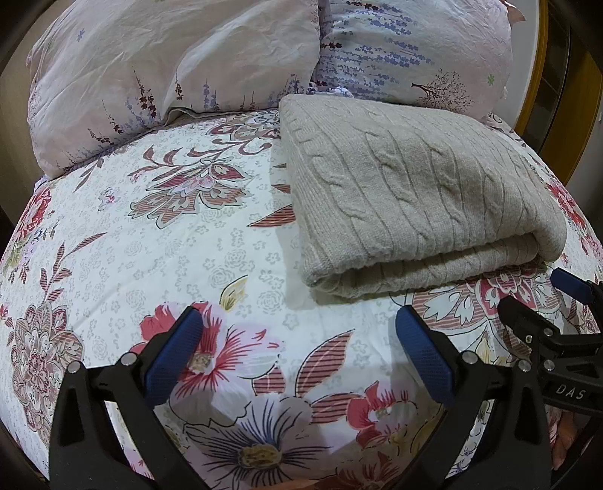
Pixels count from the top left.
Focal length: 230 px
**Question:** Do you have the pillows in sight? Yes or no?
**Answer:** yes

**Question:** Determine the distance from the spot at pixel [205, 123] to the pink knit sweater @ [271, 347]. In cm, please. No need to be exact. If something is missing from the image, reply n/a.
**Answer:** n/a

